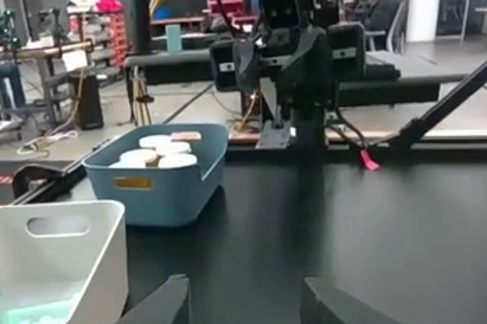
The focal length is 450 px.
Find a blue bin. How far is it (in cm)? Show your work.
Pixel: (164, 196)
Opposite edges: (88, 175), (221, 175)
Size in pixels = 221 - 88 = 133 px
Physical size ≈ 16.2 cm
Depth = focal length × physical size / size in pixels = 450 × 16.2 / 133 = 54.8 cm
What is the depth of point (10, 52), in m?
3.720
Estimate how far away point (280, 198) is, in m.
0.550
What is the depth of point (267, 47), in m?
0.513
